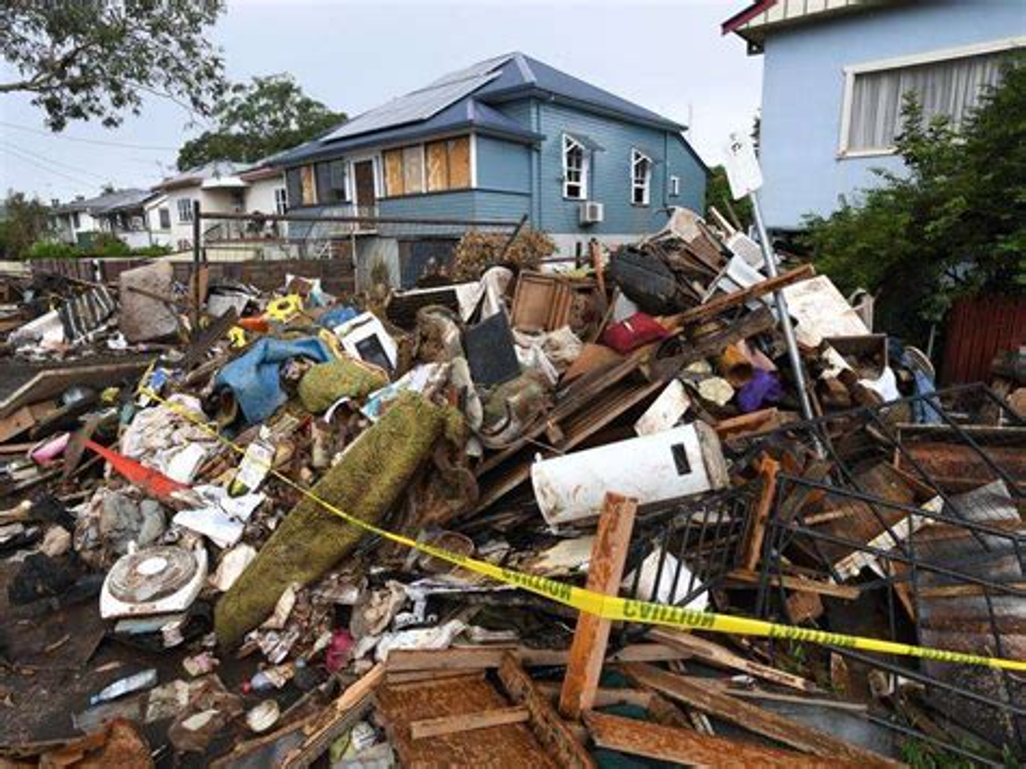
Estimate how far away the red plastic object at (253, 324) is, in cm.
627.7
